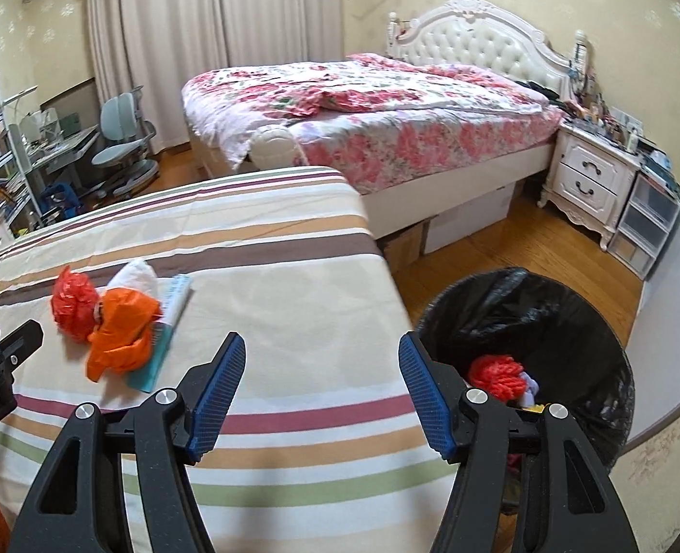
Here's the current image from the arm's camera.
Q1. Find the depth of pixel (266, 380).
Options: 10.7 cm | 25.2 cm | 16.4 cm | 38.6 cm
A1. 16.4 cm

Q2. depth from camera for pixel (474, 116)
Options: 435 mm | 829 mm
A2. 829 mm

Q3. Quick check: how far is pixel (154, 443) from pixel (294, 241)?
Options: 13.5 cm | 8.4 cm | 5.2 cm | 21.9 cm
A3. 21.9 cm

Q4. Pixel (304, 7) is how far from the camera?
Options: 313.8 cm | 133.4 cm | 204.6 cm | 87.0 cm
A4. 204.6 cm

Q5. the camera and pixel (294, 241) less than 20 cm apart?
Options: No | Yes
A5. No

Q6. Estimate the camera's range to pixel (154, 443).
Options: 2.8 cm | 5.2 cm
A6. 5.2 cm

